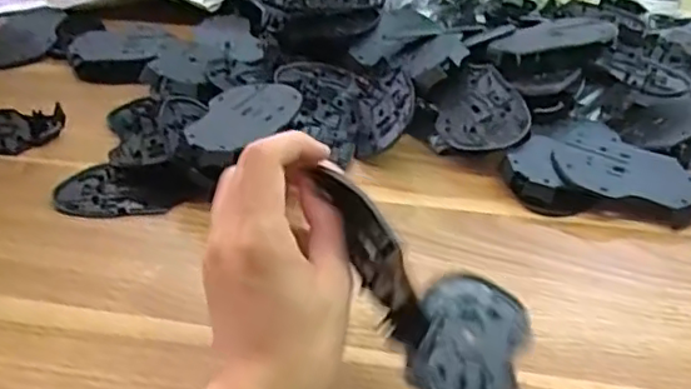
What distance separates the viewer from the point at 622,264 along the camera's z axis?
1.715 ft

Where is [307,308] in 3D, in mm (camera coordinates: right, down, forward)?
(-18, 55, 357)

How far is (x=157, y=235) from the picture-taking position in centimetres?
55.2

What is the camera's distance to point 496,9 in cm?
84.3

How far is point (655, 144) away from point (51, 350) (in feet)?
1.63

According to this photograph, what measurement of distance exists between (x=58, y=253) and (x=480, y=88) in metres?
0.37

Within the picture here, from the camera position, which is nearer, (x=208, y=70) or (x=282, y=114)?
(x=282, y=114)

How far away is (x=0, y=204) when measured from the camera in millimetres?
599

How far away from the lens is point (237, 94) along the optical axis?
639 mm

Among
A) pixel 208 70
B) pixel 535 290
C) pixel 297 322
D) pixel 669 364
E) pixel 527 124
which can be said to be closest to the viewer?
pixel 297 322

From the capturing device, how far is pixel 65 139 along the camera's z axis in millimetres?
687

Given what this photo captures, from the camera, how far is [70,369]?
46.4 centimetres

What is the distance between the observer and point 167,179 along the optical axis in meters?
0.60

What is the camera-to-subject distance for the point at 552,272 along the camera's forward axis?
51.6cm

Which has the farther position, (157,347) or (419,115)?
(419,115)

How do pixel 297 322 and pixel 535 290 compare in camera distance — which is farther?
pixel 535 290

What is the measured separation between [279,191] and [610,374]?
23.8cm

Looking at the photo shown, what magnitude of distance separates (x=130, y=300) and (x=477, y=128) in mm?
312

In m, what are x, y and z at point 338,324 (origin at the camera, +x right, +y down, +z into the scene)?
(-0.003, 0.065, 0.369)

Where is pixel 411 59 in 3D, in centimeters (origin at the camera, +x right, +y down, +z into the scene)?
(6.2, -12.8, 69.5)

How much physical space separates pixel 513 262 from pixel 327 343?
0.692ft

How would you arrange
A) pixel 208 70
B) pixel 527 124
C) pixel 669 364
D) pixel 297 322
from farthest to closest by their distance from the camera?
pixel 208 70 → pixel 527 124 → pixel 669 364 → pixel 297 322

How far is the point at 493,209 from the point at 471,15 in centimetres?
36.7
